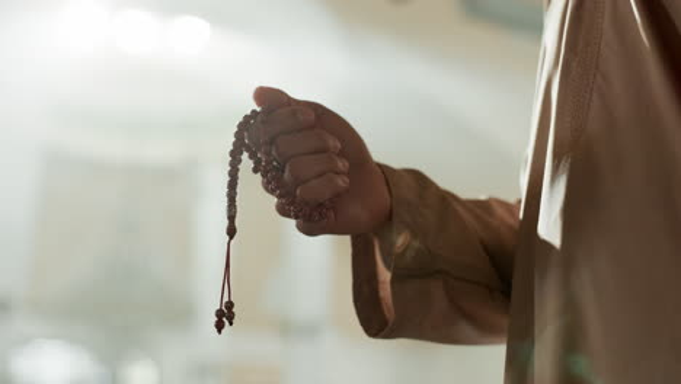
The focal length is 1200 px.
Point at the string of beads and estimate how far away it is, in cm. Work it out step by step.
Pixel: (271, 185)
Opposite edges: (218, 333), (265, 112)
Size in the image = sqrt((265 - 218)^2 + (333 - 112)^2) = 226 px
Physical size ≈ 16.2 cm
Depth = focal length * physical size / size in the image = 1200 * 16.2 / 226 = 86.0 cm
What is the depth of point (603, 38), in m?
0.810
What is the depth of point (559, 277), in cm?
78.3
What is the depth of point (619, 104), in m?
0.796
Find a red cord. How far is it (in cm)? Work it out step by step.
Pixel: (226, 275)
Opposite edges: (220, 307), (230, 239)
Size in the image = sqrt((230 - 220)^2 + (307 - 239)^2) = 69 px
Physical size ≈ 5.2 cm
Depth = focal length * physical size / size in the image = 1200 * 5.2 / 69 = 90.4 cm
